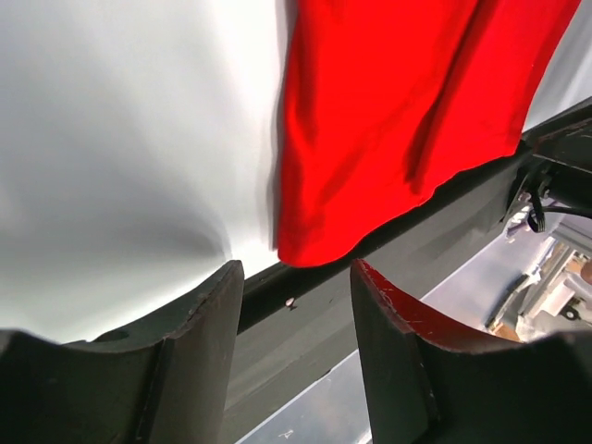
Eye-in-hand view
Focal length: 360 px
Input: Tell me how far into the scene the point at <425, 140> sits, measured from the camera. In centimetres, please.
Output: Roughly 19.1 cm from the viewpoint.
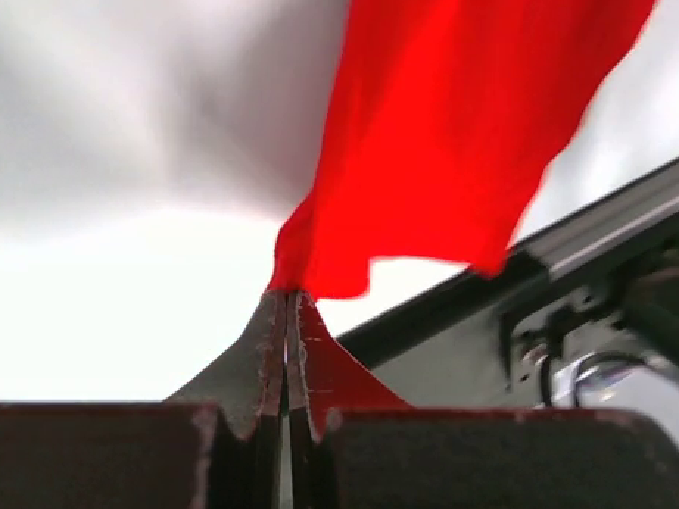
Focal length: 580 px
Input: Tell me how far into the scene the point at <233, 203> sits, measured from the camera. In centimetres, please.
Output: Roughly 19.4 cm from the viewpoint.
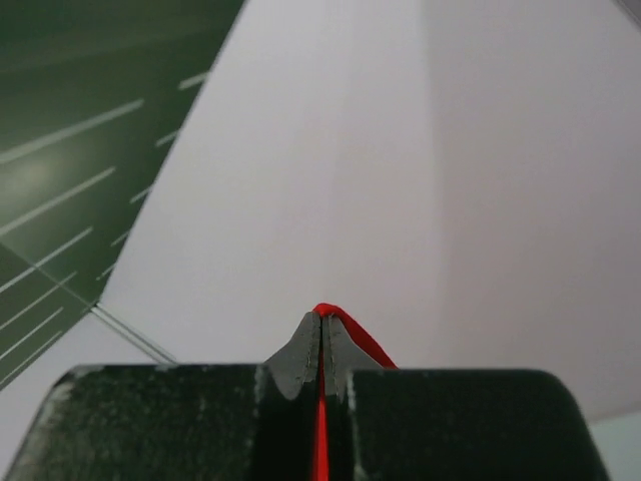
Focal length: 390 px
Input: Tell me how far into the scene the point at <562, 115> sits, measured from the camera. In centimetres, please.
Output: Roughly 38.0 cm from the viewpoint.
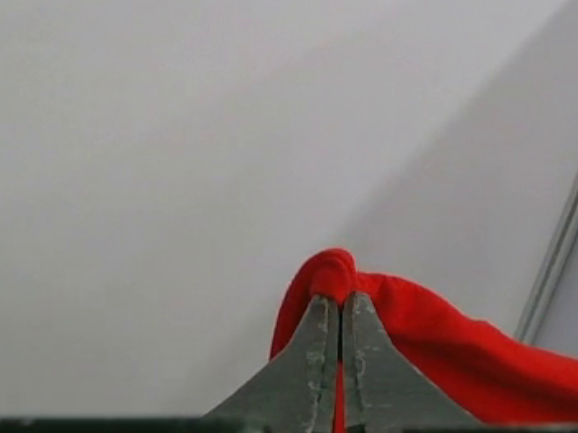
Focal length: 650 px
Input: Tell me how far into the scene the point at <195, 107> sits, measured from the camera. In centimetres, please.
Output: Roughly 61.6 cm from the viewpoint.
